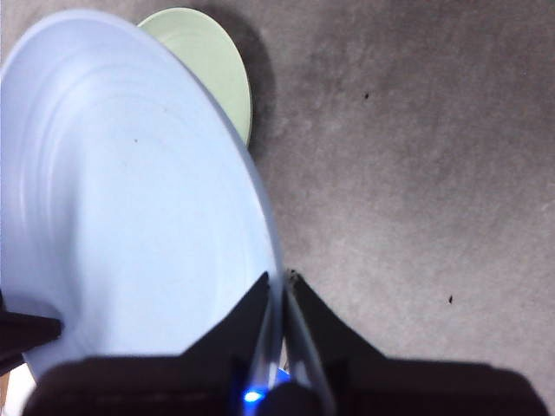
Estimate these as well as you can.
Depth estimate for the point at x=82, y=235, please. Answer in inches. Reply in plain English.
The depth is 8.3 in.
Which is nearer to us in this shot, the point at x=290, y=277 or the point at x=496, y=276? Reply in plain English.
The point at x=290, y=277 sits closer.
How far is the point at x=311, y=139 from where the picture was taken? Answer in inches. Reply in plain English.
Somewhere near 13.4 in.
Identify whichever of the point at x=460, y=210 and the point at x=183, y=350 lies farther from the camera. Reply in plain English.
Farther: the point at x=460, y=210
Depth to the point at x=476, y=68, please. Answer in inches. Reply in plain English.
Around 10.8 in.
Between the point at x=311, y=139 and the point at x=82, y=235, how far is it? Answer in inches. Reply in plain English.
Looks like 7.8 in.
